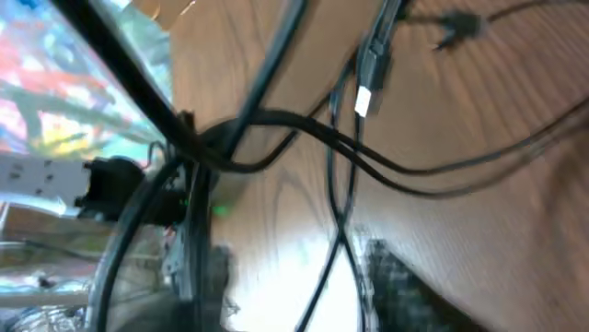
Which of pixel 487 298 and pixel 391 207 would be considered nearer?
pixel 487 298

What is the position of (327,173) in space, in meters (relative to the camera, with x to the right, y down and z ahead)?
(0.044, 0.011, 0.368)

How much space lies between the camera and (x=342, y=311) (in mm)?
307

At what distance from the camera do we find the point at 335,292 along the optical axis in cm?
31.8

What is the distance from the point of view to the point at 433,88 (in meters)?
0.32

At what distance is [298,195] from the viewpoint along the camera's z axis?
0.38m

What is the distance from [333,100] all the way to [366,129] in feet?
0.23

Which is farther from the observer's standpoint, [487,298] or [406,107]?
[406,107]

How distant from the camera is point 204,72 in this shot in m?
0.62

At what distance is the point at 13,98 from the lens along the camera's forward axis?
2.531ft

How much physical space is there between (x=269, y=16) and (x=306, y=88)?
0.663ft

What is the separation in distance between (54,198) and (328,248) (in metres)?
0.31

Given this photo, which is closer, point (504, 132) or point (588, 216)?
point (588, 216)

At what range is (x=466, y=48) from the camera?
313 millimetres

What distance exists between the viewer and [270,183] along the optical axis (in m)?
0.42

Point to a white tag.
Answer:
(363, 100)

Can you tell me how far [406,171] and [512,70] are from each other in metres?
0.14

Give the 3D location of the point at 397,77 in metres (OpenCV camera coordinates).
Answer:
(0.124, -0.102, 0.351)
